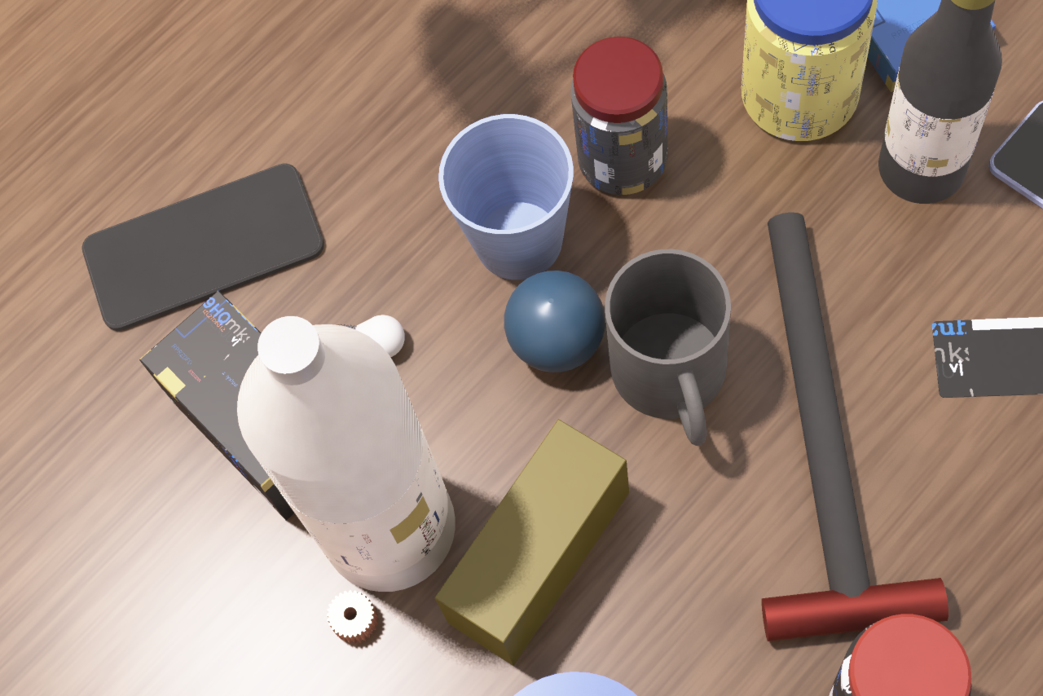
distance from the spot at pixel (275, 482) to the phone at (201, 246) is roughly 32.2 centimeters
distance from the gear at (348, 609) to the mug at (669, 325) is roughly 28.3 centimeters
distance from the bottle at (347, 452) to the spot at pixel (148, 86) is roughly 49.0 centimeters
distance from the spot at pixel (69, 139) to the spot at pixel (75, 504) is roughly 27.9 centimeters
